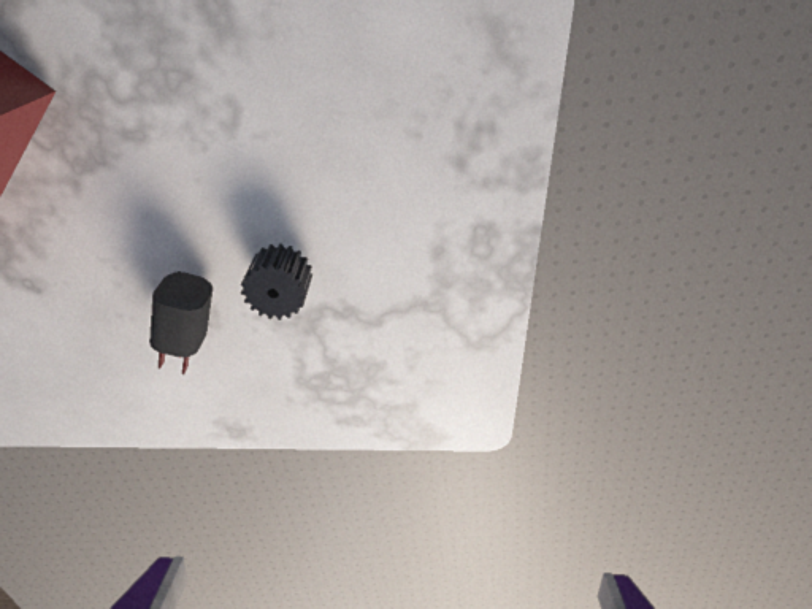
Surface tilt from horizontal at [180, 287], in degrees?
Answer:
Approx. 90°.
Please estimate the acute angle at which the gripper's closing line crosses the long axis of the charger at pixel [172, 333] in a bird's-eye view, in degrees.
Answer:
Approx. 74°.
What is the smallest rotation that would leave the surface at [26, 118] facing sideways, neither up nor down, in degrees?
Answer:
Approx. 0°.
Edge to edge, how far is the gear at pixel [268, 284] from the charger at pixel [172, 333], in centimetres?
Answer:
Approx. 2.0 centimetres.
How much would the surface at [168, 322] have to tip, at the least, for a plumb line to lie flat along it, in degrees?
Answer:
Approx. 89°.
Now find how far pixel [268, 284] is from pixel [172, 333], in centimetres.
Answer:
Approx. 5.7 centimetres.
